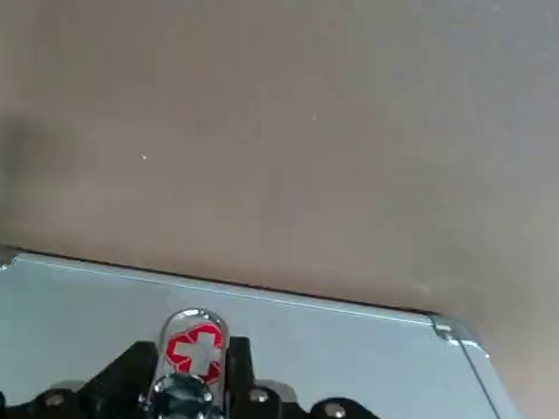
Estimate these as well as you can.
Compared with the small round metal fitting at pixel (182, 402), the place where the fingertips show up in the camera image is higher.
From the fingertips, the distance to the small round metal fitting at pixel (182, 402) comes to 2.7 cm.
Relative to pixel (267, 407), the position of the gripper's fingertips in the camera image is higher.
